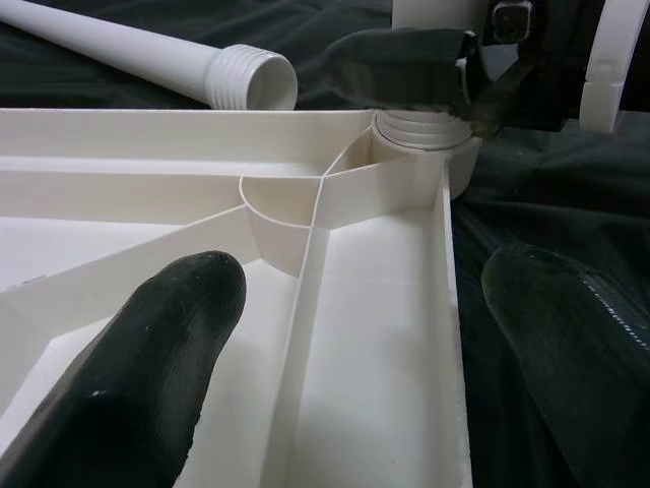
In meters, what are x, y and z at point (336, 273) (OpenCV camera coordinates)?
(0.003, 0.013, 0.164)

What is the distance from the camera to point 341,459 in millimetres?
118

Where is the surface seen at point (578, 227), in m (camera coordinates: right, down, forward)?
(0.107, -0.006, 0.176)

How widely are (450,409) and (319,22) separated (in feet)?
1.053

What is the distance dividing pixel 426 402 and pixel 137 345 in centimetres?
9.5

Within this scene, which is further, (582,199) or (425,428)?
(582,199)

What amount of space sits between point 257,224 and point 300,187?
0.077ft

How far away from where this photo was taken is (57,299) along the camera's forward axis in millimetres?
151

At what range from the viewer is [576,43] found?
121mm

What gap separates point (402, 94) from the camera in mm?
137

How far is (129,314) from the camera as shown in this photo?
66mm

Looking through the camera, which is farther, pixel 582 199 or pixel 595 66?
pixel 582 199

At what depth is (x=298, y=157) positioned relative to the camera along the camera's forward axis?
0.639 feet

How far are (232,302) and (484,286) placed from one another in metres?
0.060

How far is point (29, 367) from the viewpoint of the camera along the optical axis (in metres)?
0.148

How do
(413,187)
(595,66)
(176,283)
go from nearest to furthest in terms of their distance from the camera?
(176,283)
(595,66)
(413,187)

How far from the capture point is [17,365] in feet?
0.475

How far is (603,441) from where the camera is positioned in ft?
0.200

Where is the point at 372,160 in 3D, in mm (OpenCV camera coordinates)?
(19, -37, 185)

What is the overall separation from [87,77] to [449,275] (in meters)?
0.314

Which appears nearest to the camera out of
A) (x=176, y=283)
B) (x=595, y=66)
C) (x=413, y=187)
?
(x=176, y=283)

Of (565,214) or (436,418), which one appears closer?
(436,418)

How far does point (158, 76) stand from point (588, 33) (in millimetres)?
251
